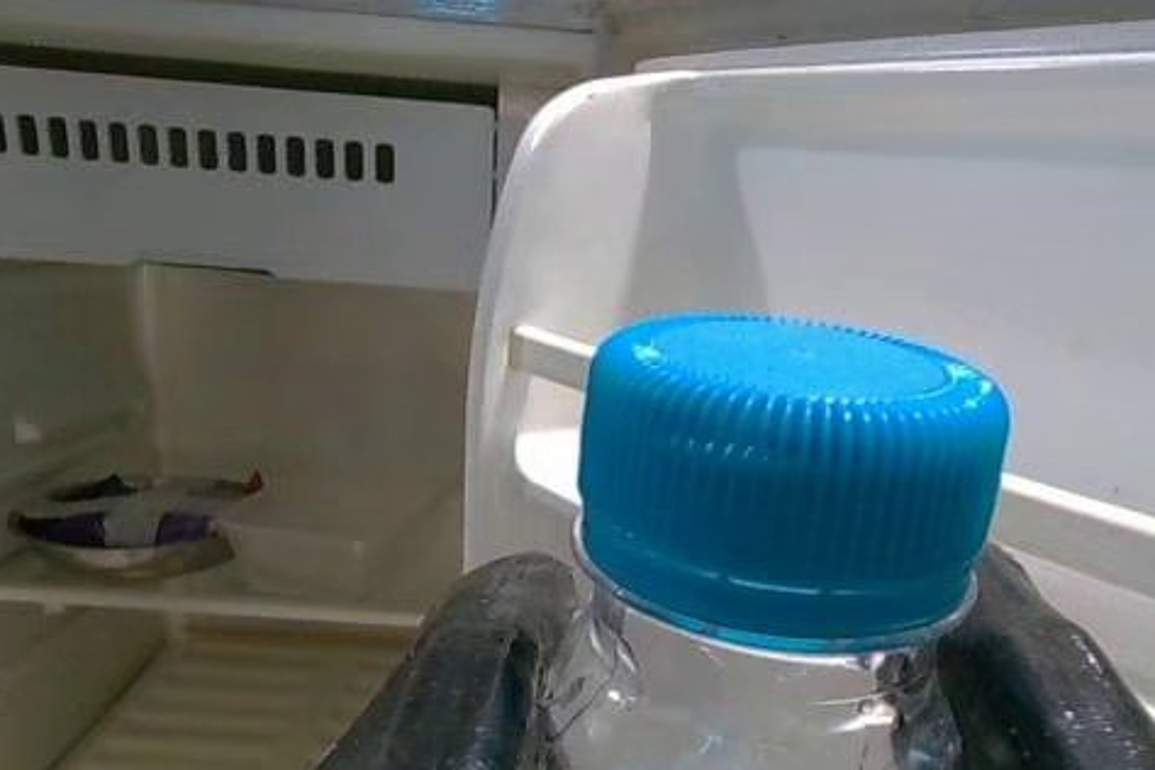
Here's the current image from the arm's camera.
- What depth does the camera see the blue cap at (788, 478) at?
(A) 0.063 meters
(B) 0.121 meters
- (A)
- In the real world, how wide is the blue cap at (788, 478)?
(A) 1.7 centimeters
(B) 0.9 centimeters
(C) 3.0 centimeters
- (C)
